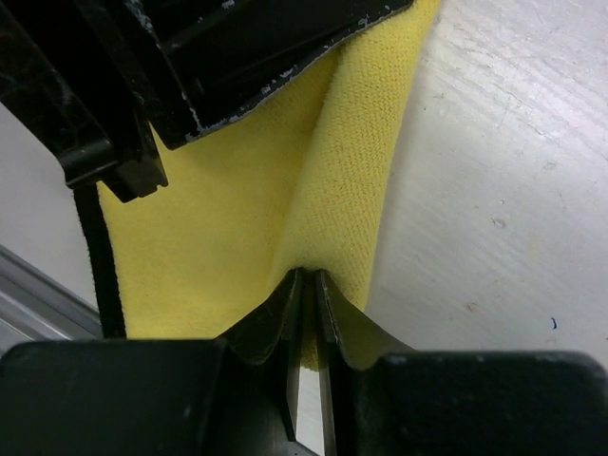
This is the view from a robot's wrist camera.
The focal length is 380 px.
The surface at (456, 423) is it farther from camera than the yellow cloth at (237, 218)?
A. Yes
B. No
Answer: B
